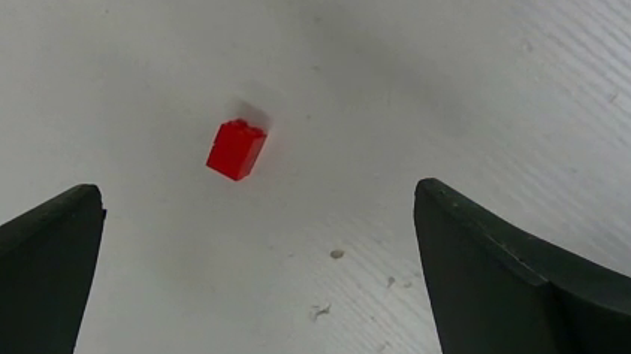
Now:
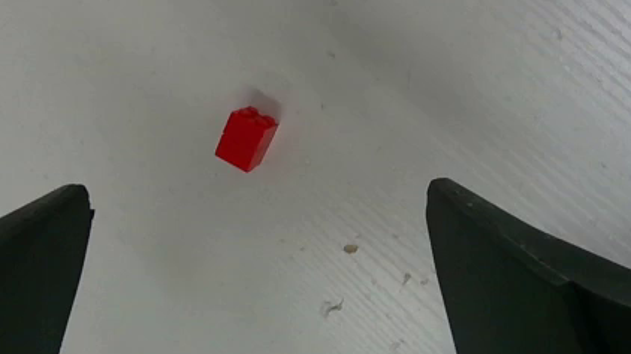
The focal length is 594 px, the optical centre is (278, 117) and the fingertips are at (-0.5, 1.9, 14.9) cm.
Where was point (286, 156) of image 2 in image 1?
[275, 165]
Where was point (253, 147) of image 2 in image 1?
[243, 157]
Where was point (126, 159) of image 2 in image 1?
[123, 170]
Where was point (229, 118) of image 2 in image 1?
[219, 130]
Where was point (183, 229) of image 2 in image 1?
[177, 237]
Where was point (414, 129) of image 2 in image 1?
[396, 138]
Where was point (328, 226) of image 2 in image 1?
[315, 232]
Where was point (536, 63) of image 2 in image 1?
[509, 74]
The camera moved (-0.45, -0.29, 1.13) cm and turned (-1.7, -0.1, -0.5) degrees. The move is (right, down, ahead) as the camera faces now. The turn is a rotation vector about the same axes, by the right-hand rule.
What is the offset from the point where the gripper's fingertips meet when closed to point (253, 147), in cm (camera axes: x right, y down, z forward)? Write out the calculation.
Match in image 1: (243, 157)
Lens distortion: small
Corrected for the turn = (243, 157) rotated by (1.7, 0.1, 0.5) degrees = (244, 139)
Shift in x = 244 - 253 = -9 px, too small to triangulate
Estimated depth: about 23.2 cm
Right of the camera = (x - centre x) * depth / focal length = (253 - 278) * 23.2 / 594 = -1.0 cm
Down from the camera = (y - centre y) * depth / focal length = (147 - 117) * 23.2 / 594 = 1.2 cm
From the fingertips = (right, down, depth) - fingertips = (-1.0, 1.2, 23.2) - (-0.5, 1.9, 14.9) = (-0.5, -0.7, 8.3) cm
Would the fingertips close on that exact spot? no
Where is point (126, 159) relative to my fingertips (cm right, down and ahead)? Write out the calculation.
Match in image 1: (123, 170)
Lens distortion: small
Corrected for the turn = (123, 170) rotated by (1.7, 0.1, 0.5) degrees = (124, 151)
Shift in y = 151 - 159 = -8 px, too small to triangulate
Estimated depth: about 26.9 cm
Right of the camera = (x - centre x) * depth / focal length = (126 - 278) * 26.9 / 594 = -6.9 cm
Down from the camera = (y - centre y) * depth / focal length = (159 - 117) * 26.9 / 594 = 1.9 cm
From the fingertips = (right, down, depth) - fingertips = (-6.9, 1.9, 26.9) - (-0.5, 1.9, 14.9) = (-6.4, 0.0, 12.0) cm
Would the fingertips close on that exact spot? no
